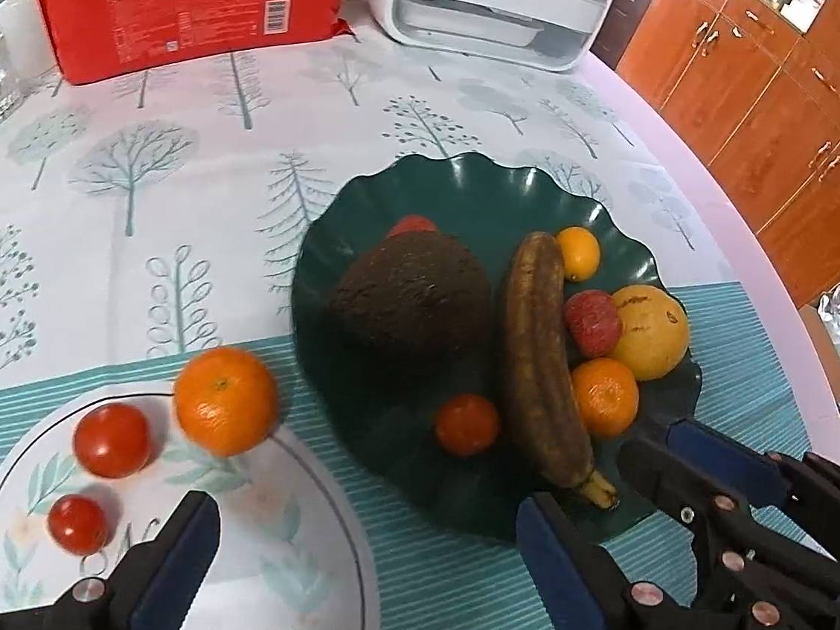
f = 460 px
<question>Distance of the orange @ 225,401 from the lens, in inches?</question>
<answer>The depth is 6.8 inches.</answer>
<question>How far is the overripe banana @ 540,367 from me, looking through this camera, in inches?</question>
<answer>It's about 7.5 inches away.</answer>
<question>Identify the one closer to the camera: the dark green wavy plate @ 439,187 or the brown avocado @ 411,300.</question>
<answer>Looks like the brown avocado.</answer>
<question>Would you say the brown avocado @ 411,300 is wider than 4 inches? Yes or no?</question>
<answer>No.</answer>
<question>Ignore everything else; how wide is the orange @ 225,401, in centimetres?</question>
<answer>I'd estimate 4.4 centimetres.</answer>
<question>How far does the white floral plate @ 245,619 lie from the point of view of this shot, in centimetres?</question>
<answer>Approximately 16.9 centimetres.</answer>
